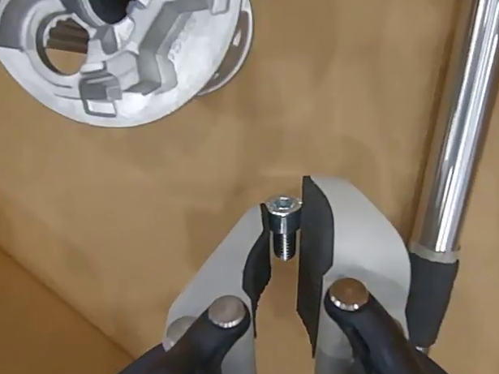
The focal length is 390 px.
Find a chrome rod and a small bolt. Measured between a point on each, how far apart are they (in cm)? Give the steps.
Chrome rod: pixel (469, 108), depth ≈ 11.6 cm
Small bolt: pixel (281, 219), depth ≈ 11.4 cm
Gap in the image plane ≈ 6.6 cm
Depth gap = 11.6 - 11.4 = 0.2 cm
Straight-line distance = √(gap in the image plane² + depth gap²) = √(6.6² + 0.2²) = 6.6 cm
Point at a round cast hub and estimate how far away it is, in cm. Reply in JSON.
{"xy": [105, 4], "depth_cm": 7.9}
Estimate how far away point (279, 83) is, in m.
0.13
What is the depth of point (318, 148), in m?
0.14
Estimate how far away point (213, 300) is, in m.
0.09
